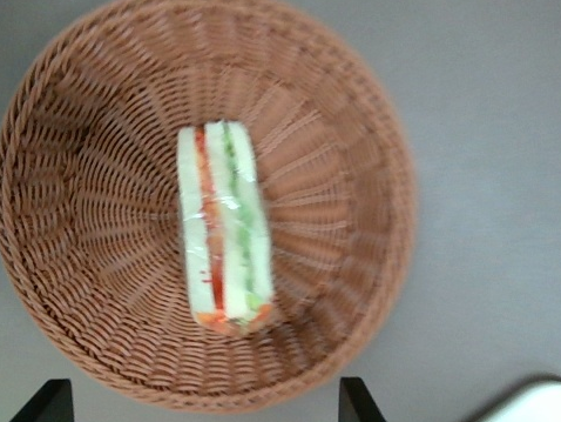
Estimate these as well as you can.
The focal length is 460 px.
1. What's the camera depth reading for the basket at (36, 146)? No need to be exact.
~32 centimeters
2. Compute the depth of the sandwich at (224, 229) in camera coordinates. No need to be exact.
~27 centimeters
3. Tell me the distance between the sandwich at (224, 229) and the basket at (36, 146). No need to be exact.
~16 centimeters
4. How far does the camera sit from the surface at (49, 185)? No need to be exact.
~34 centimeters
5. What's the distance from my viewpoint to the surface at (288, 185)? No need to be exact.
~34 centimeters
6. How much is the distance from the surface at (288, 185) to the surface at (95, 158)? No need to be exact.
~15 centimeters
